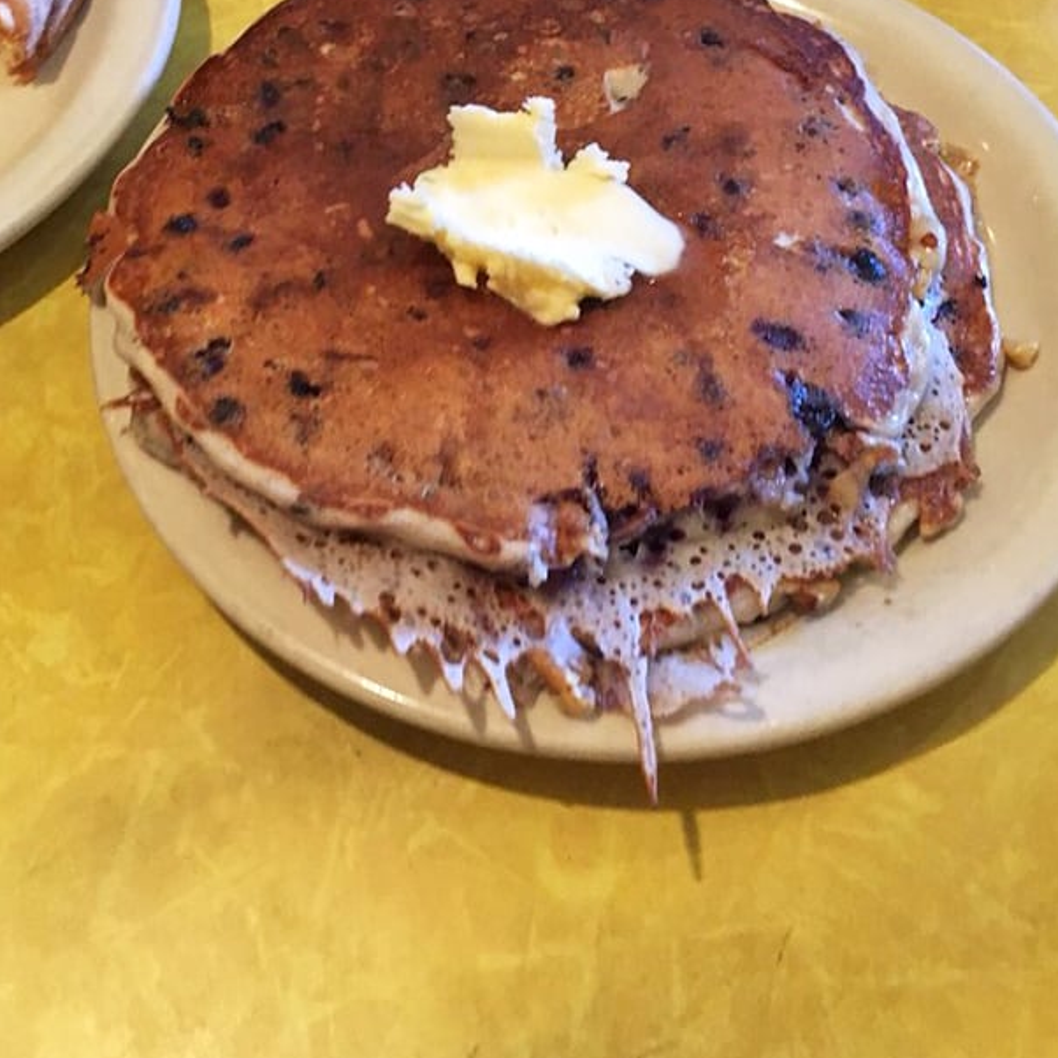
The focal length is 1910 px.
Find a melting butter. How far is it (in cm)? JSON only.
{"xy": [535, 213], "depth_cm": 43.6}
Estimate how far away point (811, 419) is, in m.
0.42
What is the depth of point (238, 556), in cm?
43.0
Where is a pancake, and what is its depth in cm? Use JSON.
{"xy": [577, 419], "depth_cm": 41.7}
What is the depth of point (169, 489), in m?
0.44
